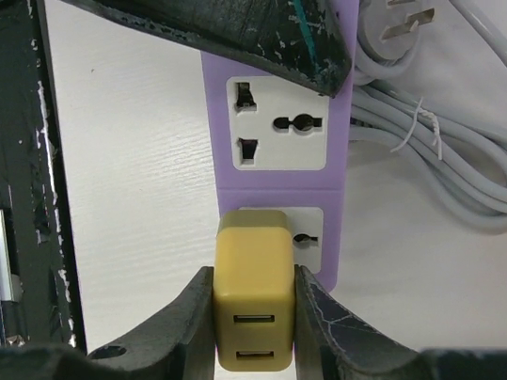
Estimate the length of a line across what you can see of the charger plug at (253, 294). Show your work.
Actual size ≈ 5.6 cm
Endpoints: (253, 209), (253, 372)
Apparent size = 372 − 209 = 163 px
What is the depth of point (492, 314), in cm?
23.8
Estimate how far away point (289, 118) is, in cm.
13.0
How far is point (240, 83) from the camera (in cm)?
12.4
